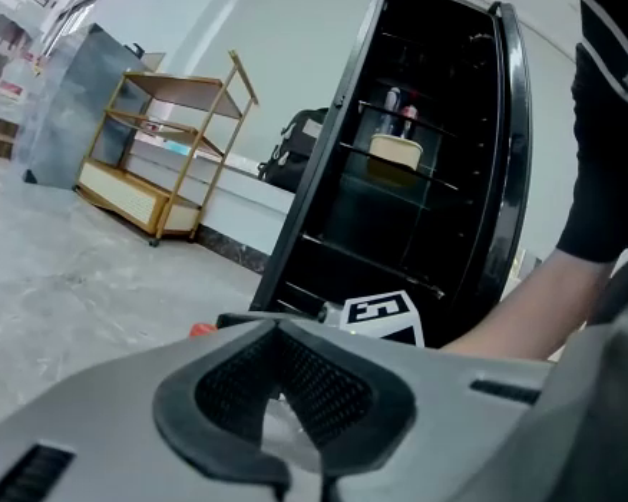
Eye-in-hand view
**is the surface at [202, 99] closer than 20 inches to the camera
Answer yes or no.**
No

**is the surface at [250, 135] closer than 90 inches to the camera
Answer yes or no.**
Yes

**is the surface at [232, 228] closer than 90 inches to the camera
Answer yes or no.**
Yes

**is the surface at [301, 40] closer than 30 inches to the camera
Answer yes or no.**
No

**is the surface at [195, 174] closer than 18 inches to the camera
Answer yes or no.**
No

